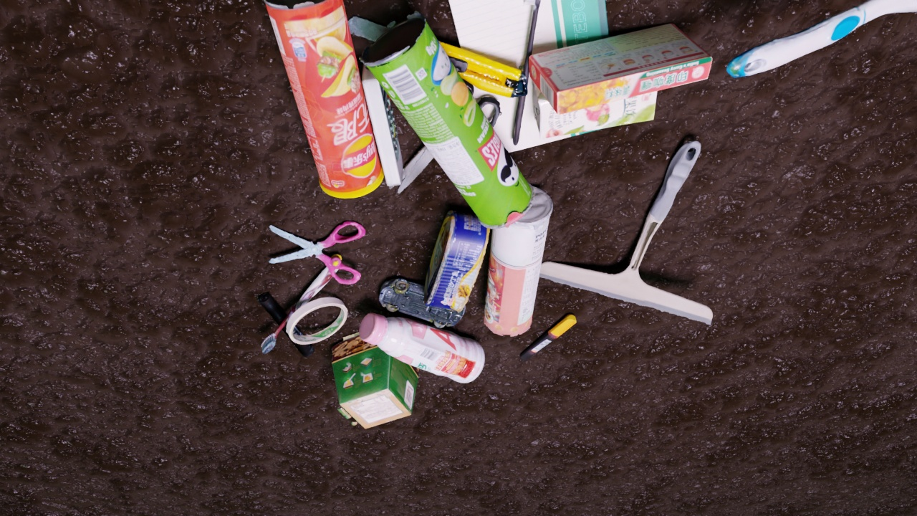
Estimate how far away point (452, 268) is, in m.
0.81
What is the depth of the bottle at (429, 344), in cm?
93.8
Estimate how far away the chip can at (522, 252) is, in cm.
84.9
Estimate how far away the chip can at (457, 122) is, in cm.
66.3
